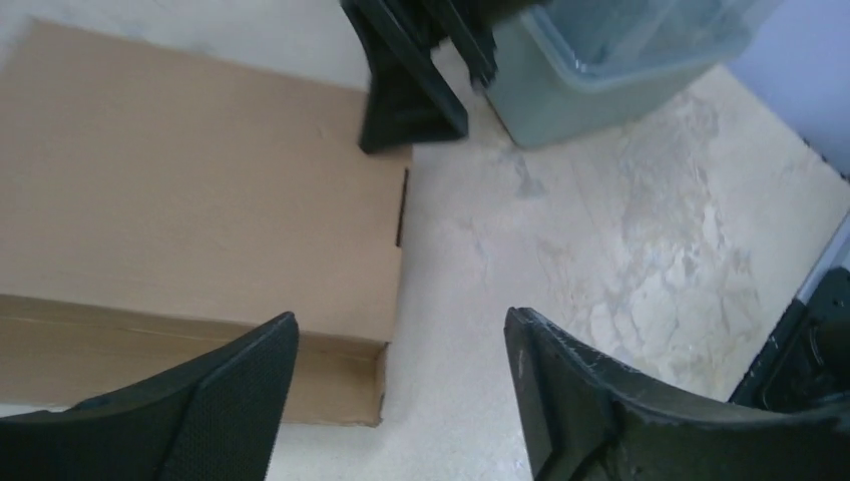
<question>Is the target, the cardboard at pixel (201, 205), left or right of where the fingers are?</question>
<answer>left</answer>
<question>Tool tip moves 20 cm along its heading. Still short of the cardboard afterwards?</question>
<answer>no</answer>
